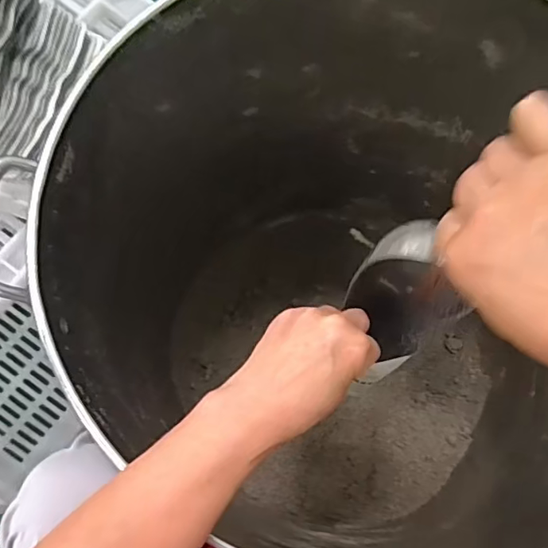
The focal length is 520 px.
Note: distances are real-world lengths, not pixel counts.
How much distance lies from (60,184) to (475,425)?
0.655 metres

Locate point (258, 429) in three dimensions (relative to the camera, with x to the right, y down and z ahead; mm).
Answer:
(-8, 96, 310)

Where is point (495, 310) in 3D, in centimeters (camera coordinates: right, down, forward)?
(10.3, 1.8, 23.1)

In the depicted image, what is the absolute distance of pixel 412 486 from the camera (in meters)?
0.639

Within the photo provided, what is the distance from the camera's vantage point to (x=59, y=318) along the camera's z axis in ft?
1.308

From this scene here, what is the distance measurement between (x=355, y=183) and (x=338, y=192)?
3.4 centimetres

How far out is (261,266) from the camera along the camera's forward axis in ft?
3.197

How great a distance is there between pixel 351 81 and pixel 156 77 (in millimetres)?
223

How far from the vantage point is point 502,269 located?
0.740ft

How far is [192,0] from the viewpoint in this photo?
1.537ft

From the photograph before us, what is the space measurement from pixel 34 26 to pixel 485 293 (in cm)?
41.5

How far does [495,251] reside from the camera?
8.96 inches

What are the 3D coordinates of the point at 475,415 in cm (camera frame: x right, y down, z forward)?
(33.4, 23.3, 79.1)

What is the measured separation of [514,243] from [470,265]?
0.071 ft

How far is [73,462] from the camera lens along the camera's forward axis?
0.378 metres

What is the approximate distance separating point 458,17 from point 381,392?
0.492 m

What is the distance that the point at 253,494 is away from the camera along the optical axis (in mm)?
649

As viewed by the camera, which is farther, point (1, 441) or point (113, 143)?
point (1, 441)

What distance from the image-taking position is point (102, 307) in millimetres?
509
